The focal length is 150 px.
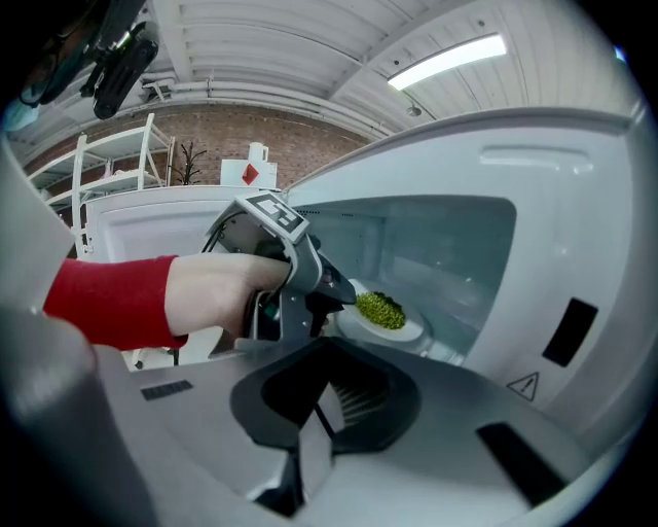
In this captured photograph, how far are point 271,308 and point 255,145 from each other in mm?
1654

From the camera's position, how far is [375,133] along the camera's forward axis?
1.965m

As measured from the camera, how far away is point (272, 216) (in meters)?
0.132

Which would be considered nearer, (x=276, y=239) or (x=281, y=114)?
(x=276, y=239)

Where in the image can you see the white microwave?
[576,205]

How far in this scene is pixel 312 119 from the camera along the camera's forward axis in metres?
1.737

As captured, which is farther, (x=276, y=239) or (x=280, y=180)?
(x=280, y=180)

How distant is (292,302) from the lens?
0.402 feet

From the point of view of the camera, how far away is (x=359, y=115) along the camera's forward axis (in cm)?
162.4

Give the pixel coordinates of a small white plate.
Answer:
(402,332)

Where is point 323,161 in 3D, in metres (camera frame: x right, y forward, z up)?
(-0.089, 1.985, 1.345)

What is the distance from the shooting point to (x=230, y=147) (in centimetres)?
142.0

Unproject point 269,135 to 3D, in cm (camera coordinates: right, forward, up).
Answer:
(-74.5, 157.8, 151.4)

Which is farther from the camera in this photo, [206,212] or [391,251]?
[391,251]

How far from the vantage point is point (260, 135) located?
152.7cm

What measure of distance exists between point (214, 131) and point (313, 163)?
1318mm

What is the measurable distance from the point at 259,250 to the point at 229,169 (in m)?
1.429

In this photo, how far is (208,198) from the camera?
0.592 feet

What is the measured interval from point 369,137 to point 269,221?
2.901 m
